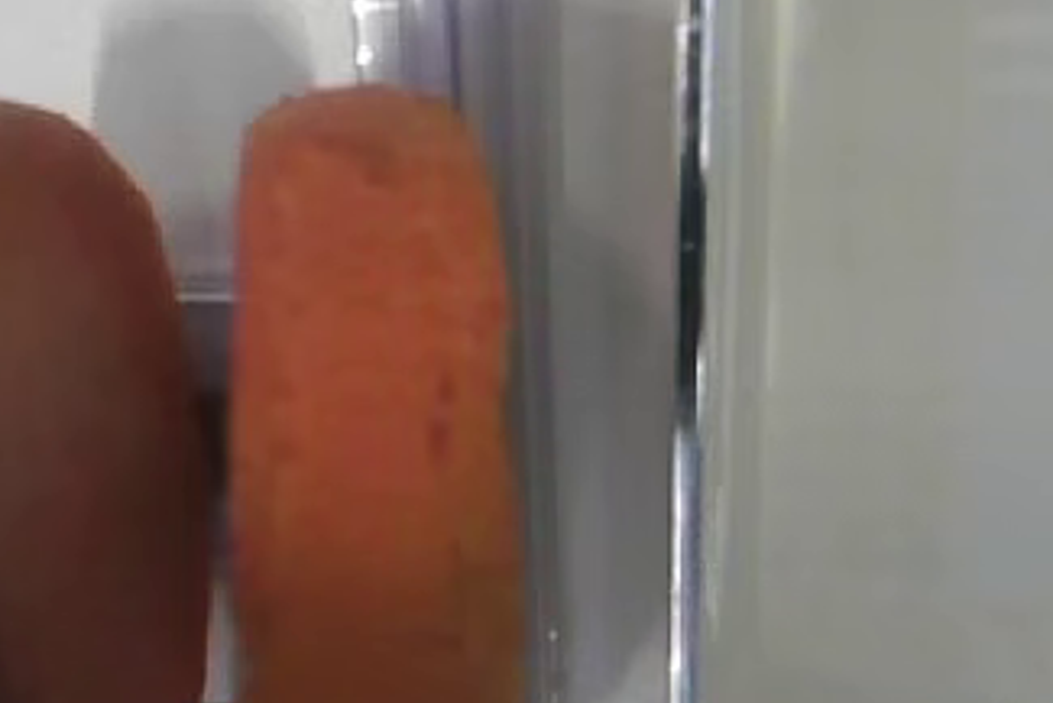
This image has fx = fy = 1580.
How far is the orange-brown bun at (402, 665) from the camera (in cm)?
9.5
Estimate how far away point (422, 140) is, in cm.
10.6
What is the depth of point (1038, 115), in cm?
16.6
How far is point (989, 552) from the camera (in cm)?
18.5
